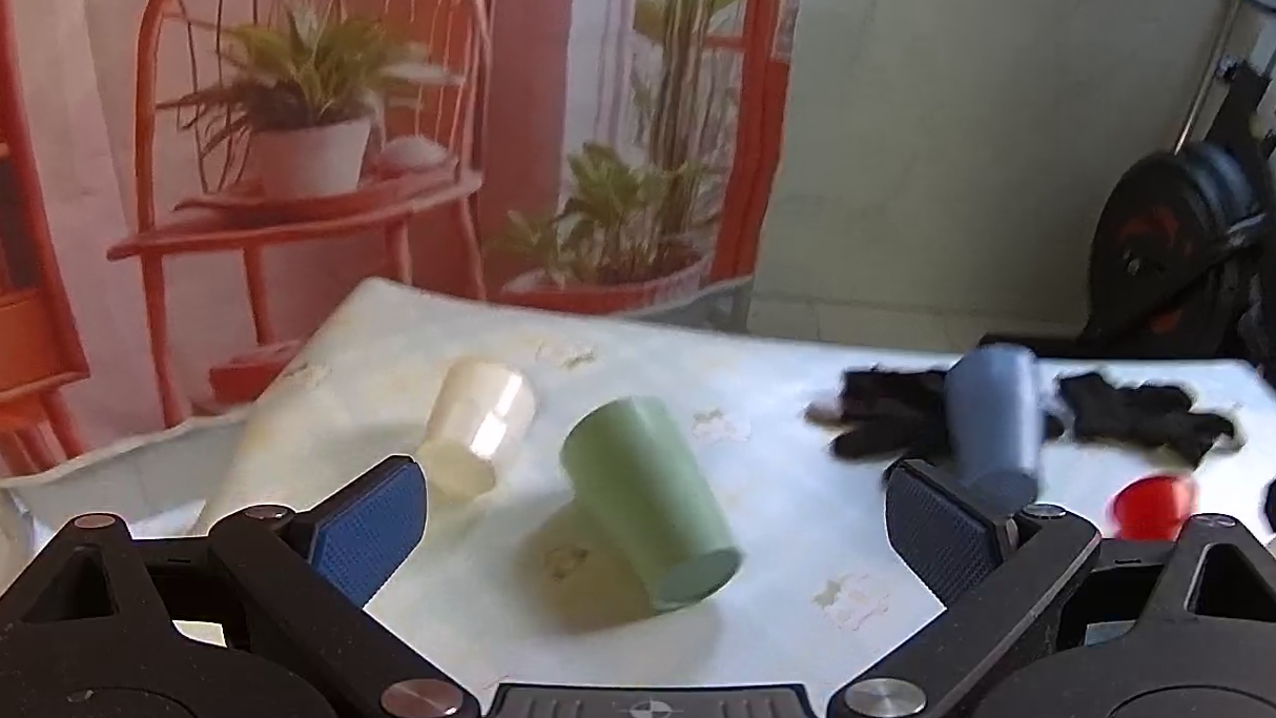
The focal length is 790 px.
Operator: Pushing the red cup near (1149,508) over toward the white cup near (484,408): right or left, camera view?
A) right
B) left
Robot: B)
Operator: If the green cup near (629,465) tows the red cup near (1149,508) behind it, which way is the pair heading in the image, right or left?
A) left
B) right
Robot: A)
